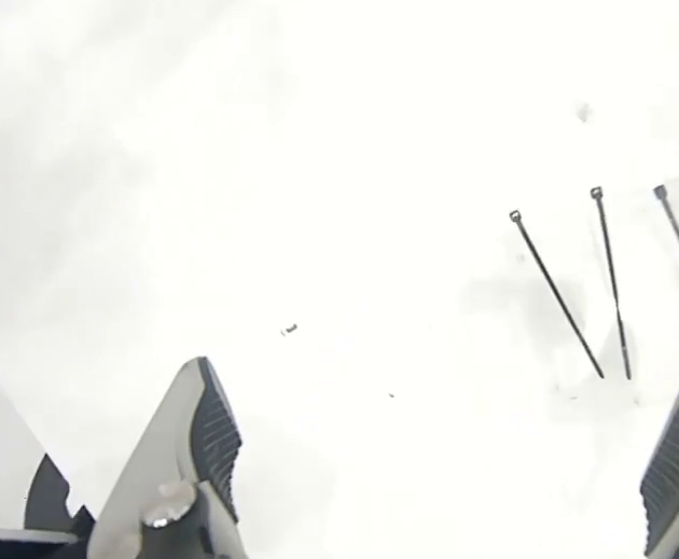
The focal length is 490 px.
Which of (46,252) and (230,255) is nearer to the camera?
(230,255)

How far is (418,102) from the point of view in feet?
0.92

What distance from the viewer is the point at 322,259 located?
0.30 metres

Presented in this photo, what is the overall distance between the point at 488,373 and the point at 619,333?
72mm

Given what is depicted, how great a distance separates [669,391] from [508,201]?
0.13 meters

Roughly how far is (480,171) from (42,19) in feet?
1.10

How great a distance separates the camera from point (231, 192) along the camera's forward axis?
33.4 centimetres

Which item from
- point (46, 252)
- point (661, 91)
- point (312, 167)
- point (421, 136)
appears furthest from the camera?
point (46, 252)

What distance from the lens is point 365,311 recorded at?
285 millimetres

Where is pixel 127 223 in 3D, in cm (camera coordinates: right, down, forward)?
(-13.6, -3.5, 37.0)

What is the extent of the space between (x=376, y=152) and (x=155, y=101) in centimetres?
16.3

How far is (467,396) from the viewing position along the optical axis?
0.832 ft

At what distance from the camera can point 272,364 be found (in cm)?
31.2

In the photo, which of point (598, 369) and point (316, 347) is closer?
point (598, 369)

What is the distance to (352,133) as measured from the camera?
298 mm

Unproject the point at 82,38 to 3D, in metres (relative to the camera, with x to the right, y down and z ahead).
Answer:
(-0.166, -0.161, 0.395)

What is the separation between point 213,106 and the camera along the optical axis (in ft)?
1.13
